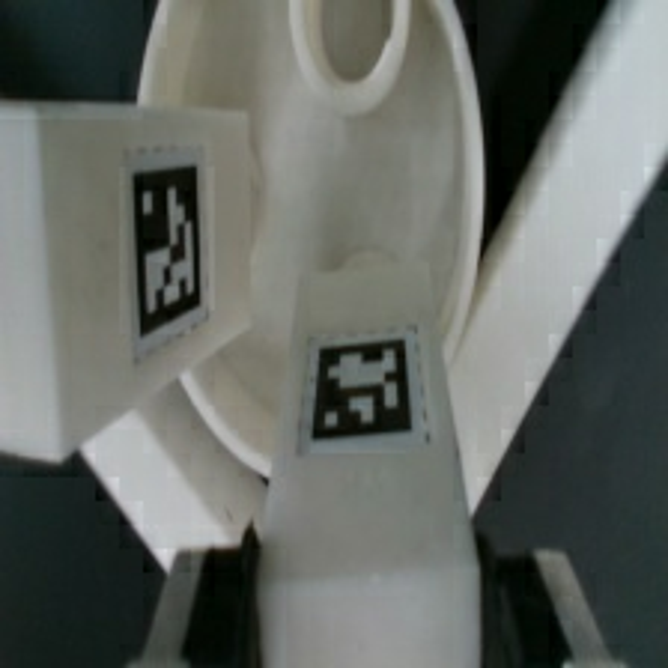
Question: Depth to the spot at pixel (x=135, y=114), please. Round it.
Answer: Looks like 0.11 metres.

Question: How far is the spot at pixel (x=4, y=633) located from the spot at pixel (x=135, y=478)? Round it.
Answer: Around 0.12 metres, point to point.

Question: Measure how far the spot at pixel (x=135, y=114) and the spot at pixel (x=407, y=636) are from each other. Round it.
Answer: ~0.09 metres

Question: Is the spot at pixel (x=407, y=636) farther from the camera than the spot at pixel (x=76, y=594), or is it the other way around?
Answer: The spot at pixel (x=76, y=594) is more distant.

